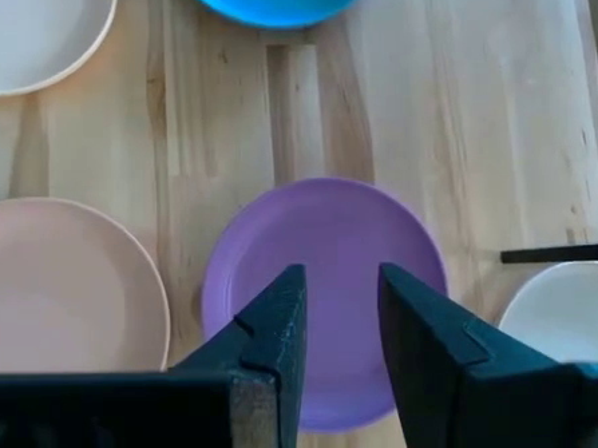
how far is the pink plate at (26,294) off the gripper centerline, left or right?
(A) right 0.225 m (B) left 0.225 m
(B) left 0.225 m

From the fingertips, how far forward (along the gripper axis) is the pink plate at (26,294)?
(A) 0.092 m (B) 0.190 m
(B) 0.190 m

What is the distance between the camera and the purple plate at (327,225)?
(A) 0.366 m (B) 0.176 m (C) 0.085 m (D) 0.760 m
(A) 0.366 m

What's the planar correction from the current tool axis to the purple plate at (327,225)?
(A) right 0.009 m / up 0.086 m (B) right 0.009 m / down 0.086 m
(B) right 0.009 m / down 0.086 m

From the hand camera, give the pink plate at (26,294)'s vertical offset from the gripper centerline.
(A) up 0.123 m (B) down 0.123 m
(B) down 0.123 m

